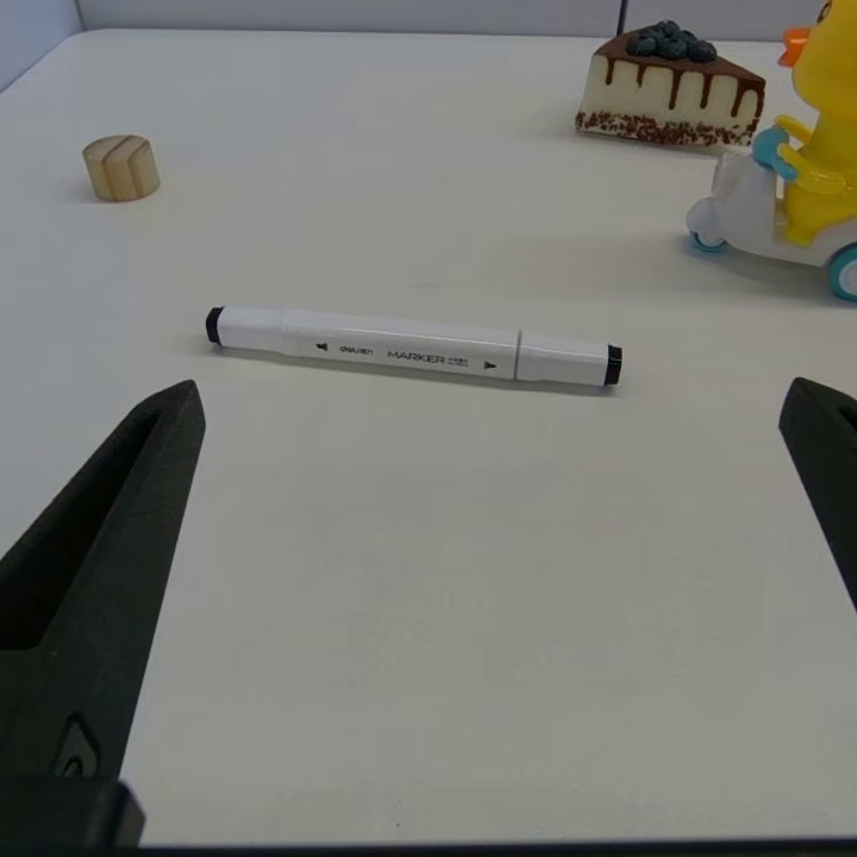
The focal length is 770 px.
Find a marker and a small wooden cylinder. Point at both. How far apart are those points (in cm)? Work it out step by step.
Marker: pixel (410, 346), depth ~ 28.0 cm
Small wooden cylinder: pixel (123, 168), depth ~ 37.0 cm
Offset in the image plane ~ 17.3 cm
Depth offset = 37.0 - 28.0 = 9.0 cm
Straight-line distance = sqrt(offset in the image plane**2 + depth offset**2) = sqrt(17.3**2 + 9.0**2) = 19.5 cm
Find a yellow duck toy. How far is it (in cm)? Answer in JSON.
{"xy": [832, 168], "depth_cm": 29.4}
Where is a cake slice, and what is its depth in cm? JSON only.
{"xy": [670, 86], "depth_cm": 40.4}
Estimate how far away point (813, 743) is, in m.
0.18
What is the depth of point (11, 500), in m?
0.24
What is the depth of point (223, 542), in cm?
22.5
